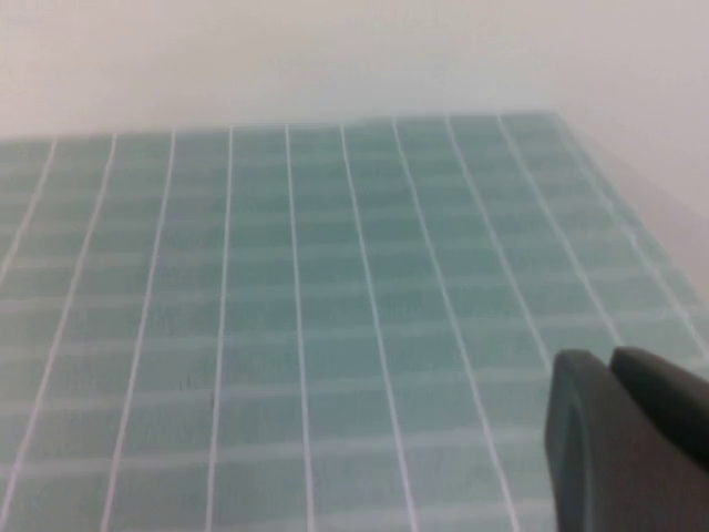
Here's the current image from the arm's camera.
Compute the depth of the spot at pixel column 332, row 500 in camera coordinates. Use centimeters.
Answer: 33.2 centimeters
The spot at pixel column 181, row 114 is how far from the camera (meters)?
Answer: 0.607 meters
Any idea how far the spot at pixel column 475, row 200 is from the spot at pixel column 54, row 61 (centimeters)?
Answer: 36.7 centimeters
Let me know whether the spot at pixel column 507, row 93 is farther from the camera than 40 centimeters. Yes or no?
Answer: yes
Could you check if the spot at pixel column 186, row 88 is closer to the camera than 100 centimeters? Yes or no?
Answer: yes
